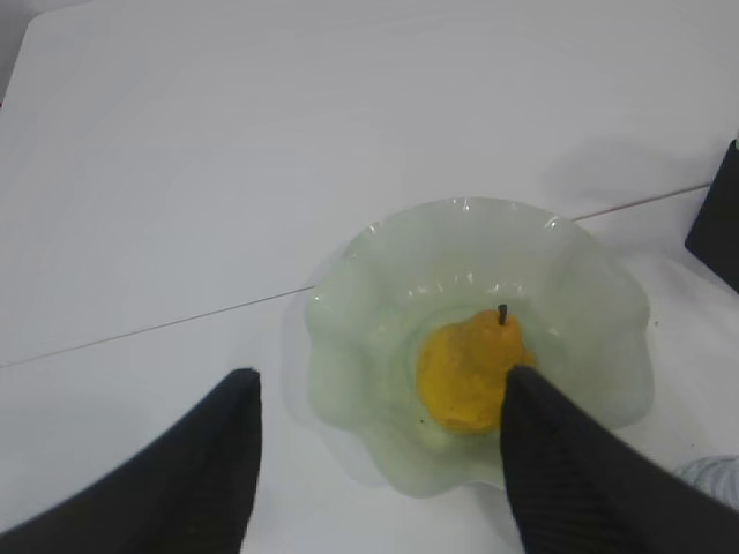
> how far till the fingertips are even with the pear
Approx. 183 millimeters.
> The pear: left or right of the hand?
Right.
